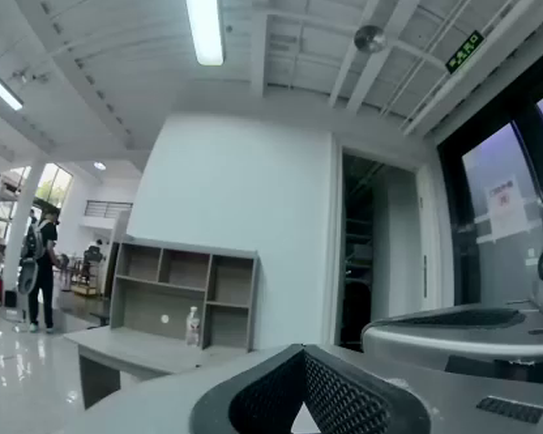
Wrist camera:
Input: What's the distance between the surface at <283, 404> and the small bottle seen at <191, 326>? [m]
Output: 1.13
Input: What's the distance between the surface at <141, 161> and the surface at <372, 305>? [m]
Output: 3.79
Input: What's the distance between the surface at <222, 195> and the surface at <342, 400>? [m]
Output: 1.35
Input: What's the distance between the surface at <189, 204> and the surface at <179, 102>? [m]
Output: 1.05
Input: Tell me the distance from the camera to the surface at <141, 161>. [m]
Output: 2.74
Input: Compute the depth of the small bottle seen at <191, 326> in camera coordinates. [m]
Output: 0.97
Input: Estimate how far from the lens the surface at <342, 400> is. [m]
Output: 0.05
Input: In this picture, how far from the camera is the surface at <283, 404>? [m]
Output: 0.07
